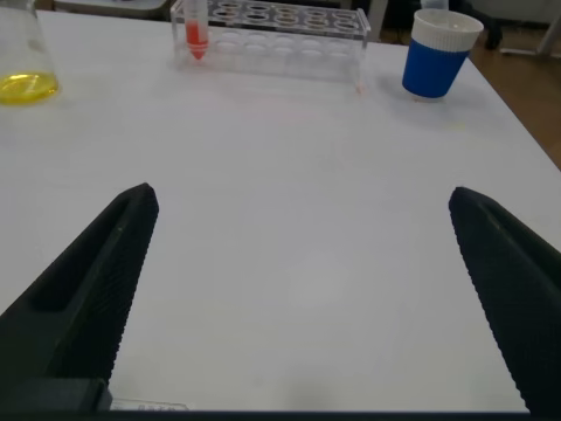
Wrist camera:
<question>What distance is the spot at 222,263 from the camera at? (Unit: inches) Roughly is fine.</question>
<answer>11</answer>
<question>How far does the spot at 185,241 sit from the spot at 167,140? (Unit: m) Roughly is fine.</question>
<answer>0.14</answer>
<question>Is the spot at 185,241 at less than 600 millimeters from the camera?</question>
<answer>Yes</answer>
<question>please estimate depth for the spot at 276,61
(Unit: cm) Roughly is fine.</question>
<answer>51</answer>
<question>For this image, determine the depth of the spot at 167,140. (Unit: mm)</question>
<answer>382</answer>
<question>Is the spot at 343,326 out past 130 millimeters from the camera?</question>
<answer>Yes</answer>
